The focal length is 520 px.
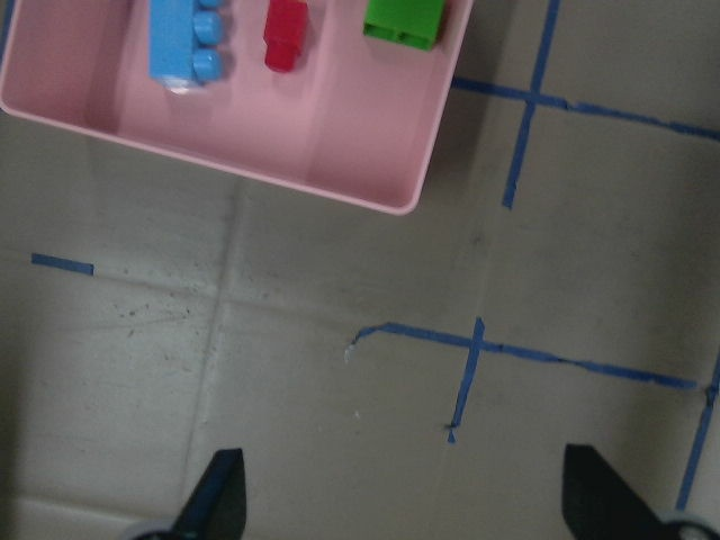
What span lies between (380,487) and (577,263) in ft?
0.945

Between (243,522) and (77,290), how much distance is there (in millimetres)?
427

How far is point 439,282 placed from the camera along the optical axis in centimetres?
49.6

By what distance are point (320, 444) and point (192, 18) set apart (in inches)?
15.89

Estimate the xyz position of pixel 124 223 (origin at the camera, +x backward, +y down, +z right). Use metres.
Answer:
(-0.491, -0.044, -0.223)

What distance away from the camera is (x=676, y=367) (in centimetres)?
50.4

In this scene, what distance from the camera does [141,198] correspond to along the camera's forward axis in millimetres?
489

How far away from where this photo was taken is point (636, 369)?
19.83 inches

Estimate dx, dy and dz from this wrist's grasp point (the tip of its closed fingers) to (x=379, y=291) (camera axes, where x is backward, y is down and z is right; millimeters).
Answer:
(-337, -37, 5)

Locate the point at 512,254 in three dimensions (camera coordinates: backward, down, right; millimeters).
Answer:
(-494, -14, 142)

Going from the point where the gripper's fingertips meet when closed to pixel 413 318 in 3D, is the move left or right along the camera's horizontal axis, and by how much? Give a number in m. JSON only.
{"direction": "right", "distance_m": 0.037}

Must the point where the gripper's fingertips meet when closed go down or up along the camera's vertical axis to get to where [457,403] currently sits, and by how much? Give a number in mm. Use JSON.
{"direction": "down", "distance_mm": 71}

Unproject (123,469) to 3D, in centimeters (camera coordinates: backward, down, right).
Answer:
(-51.2, 19.6, -23.5)

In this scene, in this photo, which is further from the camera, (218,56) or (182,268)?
(182,268)

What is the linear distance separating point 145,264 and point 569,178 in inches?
15.98

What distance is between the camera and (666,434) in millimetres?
510

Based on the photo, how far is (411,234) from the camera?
1.614ft

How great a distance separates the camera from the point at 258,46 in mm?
477

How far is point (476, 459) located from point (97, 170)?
454 mm

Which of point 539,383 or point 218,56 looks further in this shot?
point 539,383

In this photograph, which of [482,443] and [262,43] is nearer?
[262,43]

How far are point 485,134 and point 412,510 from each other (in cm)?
37.0

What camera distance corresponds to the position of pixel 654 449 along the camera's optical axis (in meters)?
0.511

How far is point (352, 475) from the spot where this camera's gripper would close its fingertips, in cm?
38.2

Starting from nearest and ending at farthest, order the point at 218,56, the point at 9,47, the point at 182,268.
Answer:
the point at 9,47, the point at 218,56, the point at 182,268

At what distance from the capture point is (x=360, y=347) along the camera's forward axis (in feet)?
1.645

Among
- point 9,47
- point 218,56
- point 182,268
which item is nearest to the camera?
point 9,47
